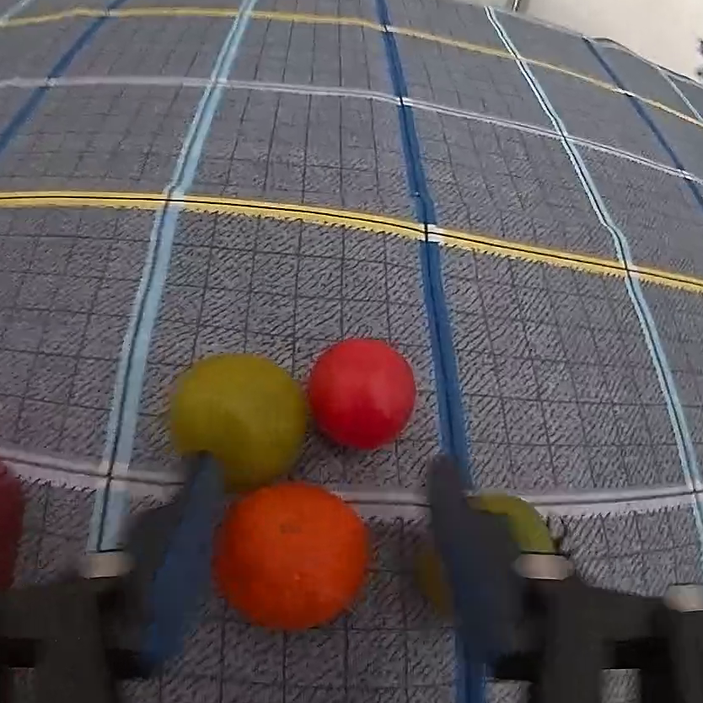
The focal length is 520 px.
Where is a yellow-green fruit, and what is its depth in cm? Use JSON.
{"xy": [238, 421], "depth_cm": 12.4}
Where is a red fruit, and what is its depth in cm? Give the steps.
Location: (361, 392)
Edge pixels: (361, 338), (361, 450)
Apparent span = 450 - 338 = 112 px
True span ≈ 3.1 cm
Distance = focal length × true span / apparent span = 520 × 3.1 / 112 = 14.4 cm
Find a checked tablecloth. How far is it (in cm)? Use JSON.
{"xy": [319, 231], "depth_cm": 20.1}
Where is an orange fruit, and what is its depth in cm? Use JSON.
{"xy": [292, 554], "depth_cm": 10.7}
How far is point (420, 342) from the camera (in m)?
0.18
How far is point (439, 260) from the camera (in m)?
0.20
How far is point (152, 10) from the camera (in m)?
0.31
